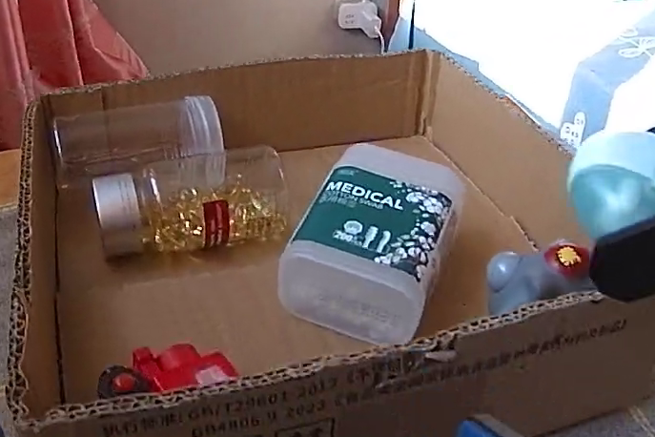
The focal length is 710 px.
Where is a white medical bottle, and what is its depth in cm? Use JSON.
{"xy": [373, 233], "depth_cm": 29.3}
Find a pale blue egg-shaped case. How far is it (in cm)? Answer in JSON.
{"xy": [635, 180], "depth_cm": 15.8}
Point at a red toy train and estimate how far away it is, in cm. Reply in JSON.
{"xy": [173, 368], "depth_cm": 25.7}
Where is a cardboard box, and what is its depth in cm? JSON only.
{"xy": [363, 433], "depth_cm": 23.2}
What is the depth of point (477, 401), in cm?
23.8
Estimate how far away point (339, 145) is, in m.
0.454
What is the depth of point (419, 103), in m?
0.451
